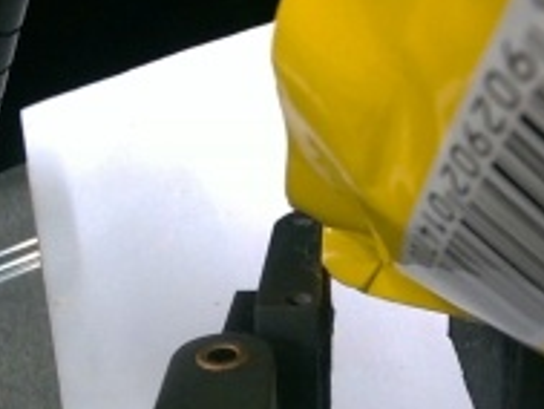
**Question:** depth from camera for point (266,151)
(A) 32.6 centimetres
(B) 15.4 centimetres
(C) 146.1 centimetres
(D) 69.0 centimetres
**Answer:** (A) 32.6 centimetres

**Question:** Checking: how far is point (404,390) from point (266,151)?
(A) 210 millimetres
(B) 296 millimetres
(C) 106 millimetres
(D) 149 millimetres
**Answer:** (D) 149 millimetres

